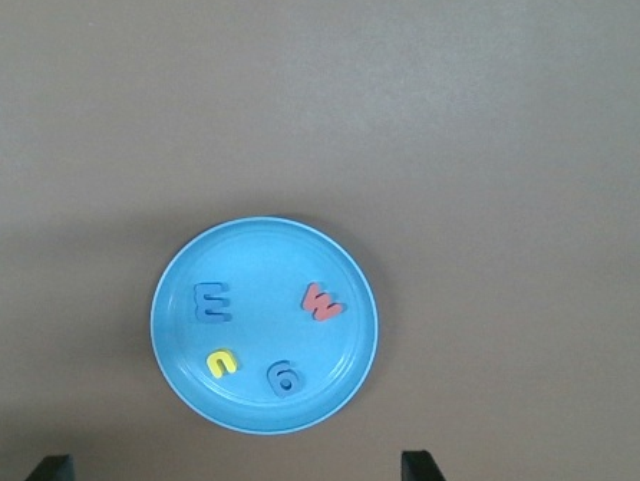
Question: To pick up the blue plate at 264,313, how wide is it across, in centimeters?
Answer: 20 cm

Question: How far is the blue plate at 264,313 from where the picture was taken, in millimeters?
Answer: 499 mm

